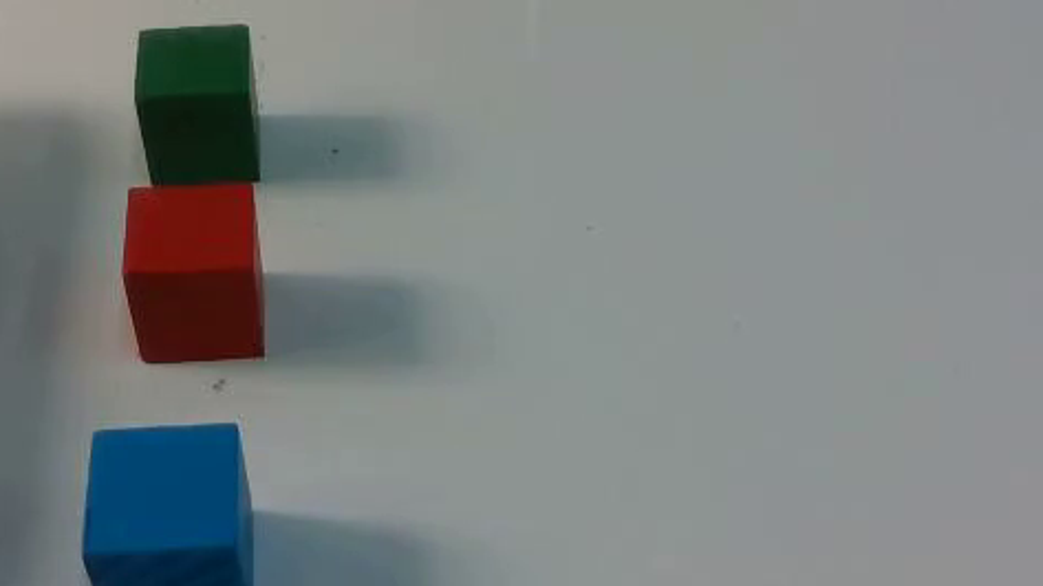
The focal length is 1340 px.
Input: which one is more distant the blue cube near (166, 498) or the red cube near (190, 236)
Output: The red cube is further.
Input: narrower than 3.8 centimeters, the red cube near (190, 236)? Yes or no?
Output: No.
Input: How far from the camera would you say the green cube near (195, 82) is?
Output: About 56.8 centimeters from the camera.
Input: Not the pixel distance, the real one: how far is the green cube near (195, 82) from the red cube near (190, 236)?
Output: Close to 9.7 centimeters.
